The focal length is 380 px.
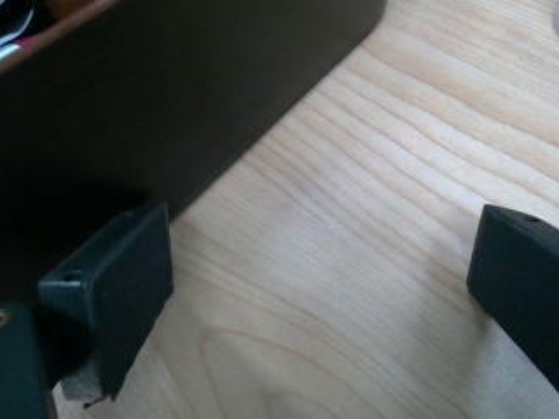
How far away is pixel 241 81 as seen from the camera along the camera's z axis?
96 millimetres

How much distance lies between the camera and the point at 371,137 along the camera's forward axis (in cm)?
12.4

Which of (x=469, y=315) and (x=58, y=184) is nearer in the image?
(x=58, y=184)

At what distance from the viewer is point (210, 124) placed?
0.095m

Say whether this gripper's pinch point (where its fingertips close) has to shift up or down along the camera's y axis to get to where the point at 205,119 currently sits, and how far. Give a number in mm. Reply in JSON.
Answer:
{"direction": "up", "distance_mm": 28}

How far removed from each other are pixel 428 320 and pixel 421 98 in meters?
0.076

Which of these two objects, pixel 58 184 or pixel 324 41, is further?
pixel 324 41

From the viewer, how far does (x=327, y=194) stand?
11.4 cm

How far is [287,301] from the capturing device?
0.325ft

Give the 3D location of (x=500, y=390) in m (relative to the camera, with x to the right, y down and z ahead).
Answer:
(0.052, 0.043, 0.088)

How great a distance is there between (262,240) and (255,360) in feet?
0.105

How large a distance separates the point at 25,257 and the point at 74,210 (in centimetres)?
1.2

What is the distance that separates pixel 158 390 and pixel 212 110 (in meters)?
0.068

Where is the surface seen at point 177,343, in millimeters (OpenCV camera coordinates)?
(-25, 33, 95)

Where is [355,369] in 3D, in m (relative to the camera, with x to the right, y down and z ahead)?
(0.018, 0.038, 0.091)

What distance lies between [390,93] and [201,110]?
0.074m

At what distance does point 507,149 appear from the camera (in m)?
0.121

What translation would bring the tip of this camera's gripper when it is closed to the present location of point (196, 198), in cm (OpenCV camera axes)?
(-3.4, -1.0, 0.1)

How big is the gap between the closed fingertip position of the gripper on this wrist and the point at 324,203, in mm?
9

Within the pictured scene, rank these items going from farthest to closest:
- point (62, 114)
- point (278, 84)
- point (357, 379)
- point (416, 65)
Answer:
point (416, 65) → point (278, 84) → point (357, 379) → point (62, 114)

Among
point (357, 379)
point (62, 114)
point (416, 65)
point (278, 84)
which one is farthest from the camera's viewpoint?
point (416, 65)

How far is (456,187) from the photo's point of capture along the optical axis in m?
0.114

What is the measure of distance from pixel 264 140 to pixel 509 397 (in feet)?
0.312

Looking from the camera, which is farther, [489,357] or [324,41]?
[324,41]

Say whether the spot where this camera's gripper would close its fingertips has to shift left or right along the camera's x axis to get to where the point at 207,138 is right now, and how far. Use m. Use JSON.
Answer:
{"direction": "left", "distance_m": 0.028}

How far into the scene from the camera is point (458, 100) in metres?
0.131

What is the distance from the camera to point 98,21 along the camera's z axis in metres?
0.056
